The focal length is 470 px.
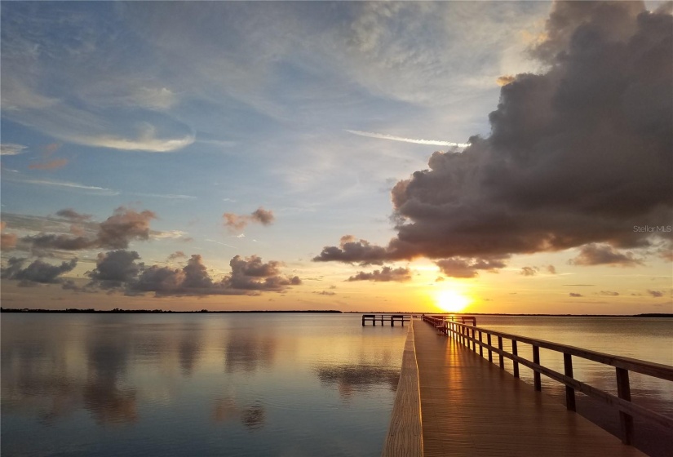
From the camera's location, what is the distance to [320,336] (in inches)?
2645

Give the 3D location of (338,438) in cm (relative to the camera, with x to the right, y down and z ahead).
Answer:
(8, 683, 1536)

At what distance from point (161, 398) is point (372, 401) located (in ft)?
31.7

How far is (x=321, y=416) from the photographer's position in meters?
18.0

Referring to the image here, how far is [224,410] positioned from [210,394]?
3828 millimetres

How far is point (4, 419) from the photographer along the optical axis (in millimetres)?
17688

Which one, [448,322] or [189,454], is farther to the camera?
[448,322]

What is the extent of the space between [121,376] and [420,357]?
19.7 m

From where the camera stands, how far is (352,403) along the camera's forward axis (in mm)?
20094

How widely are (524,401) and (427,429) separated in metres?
2.78

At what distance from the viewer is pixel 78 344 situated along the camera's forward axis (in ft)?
167

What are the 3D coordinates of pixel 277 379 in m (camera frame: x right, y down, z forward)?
(-3.29, 8.44, 26.48)

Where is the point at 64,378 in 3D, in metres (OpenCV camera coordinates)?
(-15.80, 8.71, 27.48)

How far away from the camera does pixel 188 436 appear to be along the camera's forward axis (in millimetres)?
15484

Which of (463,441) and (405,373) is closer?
(463,441)

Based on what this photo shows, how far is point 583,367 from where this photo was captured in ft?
98.1

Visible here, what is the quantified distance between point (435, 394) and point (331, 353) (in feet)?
108

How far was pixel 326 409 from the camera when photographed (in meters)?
19.1

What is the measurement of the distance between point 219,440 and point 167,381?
1239 cm

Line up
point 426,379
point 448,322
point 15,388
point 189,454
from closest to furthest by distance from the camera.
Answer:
point 426,379
point 189,454
point 15,388
point 448,322

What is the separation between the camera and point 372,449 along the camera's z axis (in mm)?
14367

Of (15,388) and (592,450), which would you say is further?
(15,388)

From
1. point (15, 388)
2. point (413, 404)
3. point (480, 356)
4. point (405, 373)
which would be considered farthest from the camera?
point (15, 388)
